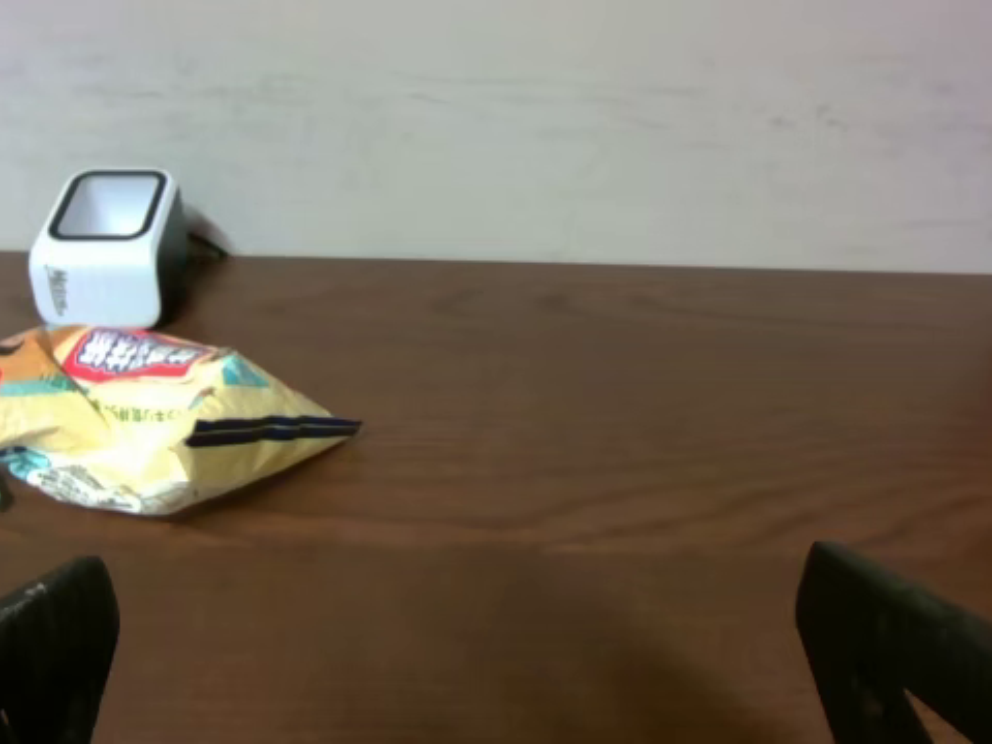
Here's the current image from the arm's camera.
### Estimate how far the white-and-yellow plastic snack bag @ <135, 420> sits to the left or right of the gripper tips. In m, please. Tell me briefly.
Best guess: 0.152 m left.

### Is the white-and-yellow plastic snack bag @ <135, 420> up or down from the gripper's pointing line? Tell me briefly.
Move the gripper down.

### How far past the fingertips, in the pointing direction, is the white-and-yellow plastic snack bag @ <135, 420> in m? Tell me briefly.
About 0.213 m, forward only.

